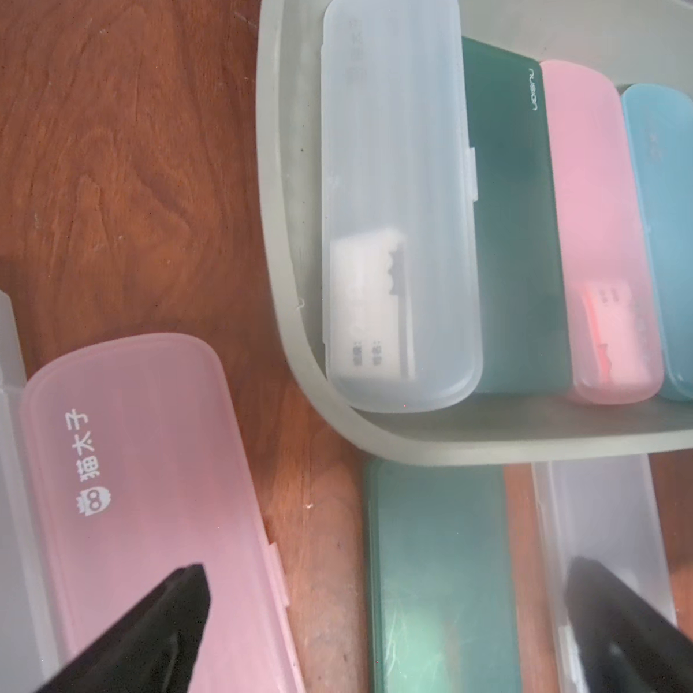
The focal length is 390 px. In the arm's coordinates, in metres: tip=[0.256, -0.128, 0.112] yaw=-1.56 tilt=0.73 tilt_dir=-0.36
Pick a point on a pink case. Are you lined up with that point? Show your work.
Pink case: pixel (135, 460)
Spot straight below the gripper: (327, 510)
Error right in the image ≈ -0.081 m
Error up in the image ≈ 0.024 m
Image right, in the arm's axes = (cos(yaw), sin(yaw)) = (cos(-1.56), sin(-1.56)) = (0.011, -1.000)
Image up, in the arm's axes = (-sin(yaw), cos(yaw)) = (1.000, 0.011)
Move = error right · image right + error up · image up = -0.081 · (0.011, -1.000) + 0.024 · (1.000, 0.011) = (0.023, 0.081) m
Goal = tip + move = (0.256, -0.128) + (0.023, 0.081) = (0.279, -0.047) m
Length of the move = √(0.023² + 0.081²) = 0.084 m
Lined up (within 0.02 m)? 0.084 ≥ 0.02, so no
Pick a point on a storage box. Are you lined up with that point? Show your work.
Storage box: pixel (674, 44)
Spot straight below the gripper: (327, 510)
Error right in the image ≈ 0.224 m
Error up in the image ≈ 0.283 m
Image right, in the arm's axes = (cos(yaw), sin(yaw)) = (cos(-1.56), sin(-1.56)) = (0.011, -1.000)
Image up, in the arm's axes = (-sin(yaw), cos(yaw)) = (1.000, 0.011)
Move = error right · image right + error up · image up = 0.224 · (0.011, -1.000) + 0.283 · (1.000, 0.011) = (0.285, -0.221) m
Goal = tip + move = (0.256, -0.128) + (0.285, -0.221) = (0.541, -0.349) m
Length of the move = √(0.285² + (-0.221)²) = 0.361 m
Lined up (within 0.02 m)? 0.361 ≥ 0.02, so no
